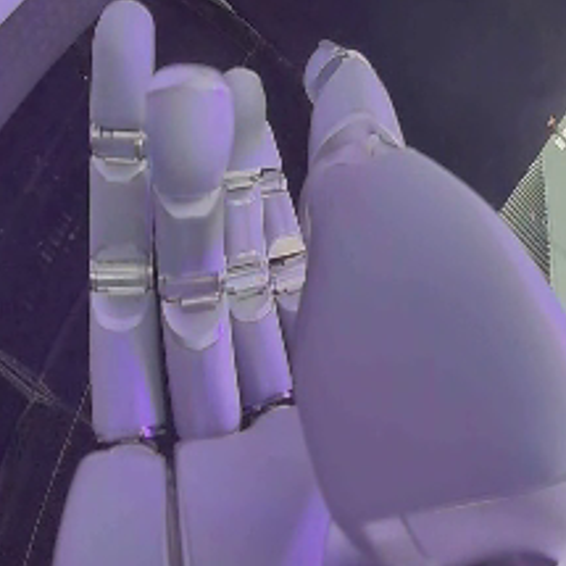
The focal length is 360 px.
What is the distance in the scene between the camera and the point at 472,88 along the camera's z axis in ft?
2.75

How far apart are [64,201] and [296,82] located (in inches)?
23.80

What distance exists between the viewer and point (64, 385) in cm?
66.7

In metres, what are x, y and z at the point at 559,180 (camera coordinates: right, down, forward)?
(1.817, -0.475, 1.838)

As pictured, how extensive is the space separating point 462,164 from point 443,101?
0.18 metres

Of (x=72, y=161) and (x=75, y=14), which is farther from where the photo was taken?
(x=72, y=161)

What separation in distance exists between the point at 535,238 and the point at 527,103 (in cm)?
93.8

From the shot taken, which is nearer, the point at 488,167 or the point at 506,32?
the point at 506,32

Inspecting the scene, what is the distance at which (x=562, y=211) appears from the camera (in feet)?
5.73

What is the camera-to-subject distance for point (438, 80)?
2.783 feet

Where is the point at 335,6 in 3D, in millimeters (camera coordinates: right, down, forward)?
(119, -566, 791)

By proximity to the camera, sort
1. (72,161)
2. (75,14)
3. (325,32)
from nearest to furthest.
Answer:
1. (75,14)
2. (72,161)
3. (325,32)

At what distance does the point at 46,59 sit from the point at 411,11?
85.8cm

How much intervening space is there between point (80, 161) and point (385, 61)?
782mm

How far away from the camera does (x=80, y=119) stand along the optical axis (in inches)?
27.80

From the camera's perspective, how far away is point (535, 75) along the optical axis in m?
0.78

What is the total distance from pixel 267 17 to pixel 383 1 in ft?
1.02

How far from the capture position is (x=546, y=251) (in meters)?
1.55

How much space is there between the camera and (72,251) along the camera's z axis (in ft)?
2.22

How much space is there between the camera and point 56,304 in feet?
2.17

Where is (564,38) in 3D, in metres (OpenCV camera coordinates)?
(0.804, -0.542, 0.697)

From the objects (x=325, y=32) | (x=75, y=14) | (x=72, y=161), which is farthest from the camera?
(x=325, y=32)
